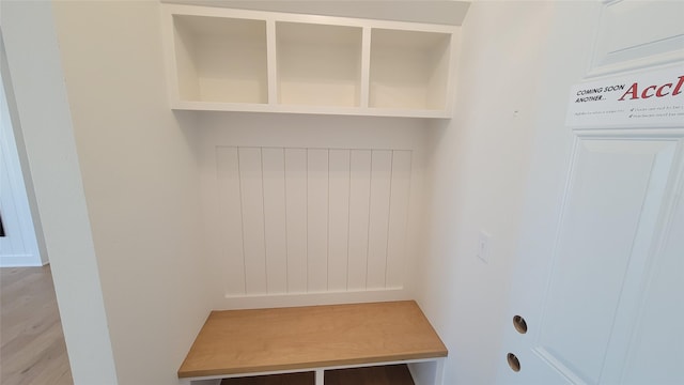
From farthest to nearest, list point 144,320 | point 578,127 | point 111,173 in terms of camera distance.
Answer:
point 144,320 → point 111,173 → point 578,127

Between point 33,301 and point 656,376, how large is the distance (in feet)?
13.2

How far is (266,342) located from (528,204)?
1398 millimetres

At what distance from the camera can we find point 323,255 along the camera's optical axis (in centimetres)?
172

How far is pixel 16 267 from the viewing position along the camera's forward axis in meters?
3.04

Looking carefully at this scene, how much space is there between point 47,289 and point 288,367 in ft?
9.81

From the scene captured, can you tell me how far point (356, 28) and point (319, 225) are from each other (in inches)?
43.1

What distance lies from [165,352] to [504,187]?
1.50 meters

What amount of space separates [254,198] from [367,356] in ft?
3.50

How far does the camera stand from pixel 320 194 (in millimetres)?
1630

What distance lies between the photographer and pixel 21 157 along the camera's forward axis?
113 inches

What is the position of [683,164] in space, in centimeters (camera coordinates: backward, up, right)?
(-48, 5, 62)

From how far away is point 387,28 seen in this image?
1246mm

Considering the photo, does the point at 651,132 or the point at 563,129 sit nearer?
the point at 651,132

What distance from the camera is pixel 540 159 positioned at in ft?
2.48

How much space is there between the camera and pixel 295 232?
166 cm

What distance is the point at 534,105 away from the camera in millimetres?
797

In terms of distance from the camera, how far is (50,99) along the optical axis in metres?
0.65

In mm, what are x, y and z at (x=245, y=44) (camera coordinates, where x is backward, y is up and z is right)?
(-1410, 794, -519)

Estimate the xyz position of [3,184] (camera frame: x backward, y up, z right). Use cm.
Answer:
(-288, 9, -371)

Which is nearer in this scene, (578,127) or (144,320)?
(578,127)

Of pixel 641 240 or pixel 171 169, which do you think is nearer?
pixel 641 240

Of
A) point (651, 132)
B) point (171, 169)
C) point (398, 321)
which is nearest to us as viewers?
point (651, 132)
